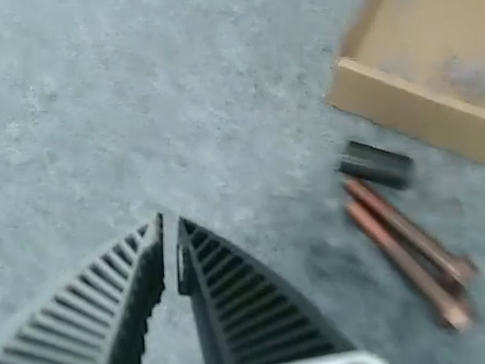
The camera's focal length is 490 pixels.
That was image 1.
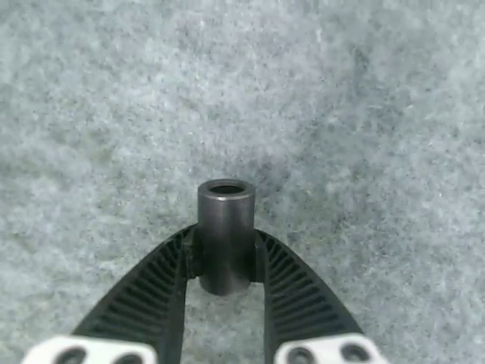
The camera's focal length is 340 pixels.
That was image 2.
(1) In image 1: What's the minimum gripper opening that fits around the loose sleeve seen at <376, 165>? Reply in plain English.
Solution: 1.6 cm, roughly.
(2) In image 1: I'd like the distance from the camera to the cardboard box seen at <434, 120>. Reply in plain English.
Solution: About 23.6 cm from the camera.
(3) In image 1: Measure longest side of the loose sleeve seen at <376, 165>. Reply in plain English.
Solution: Best guess, 3.4 cm.
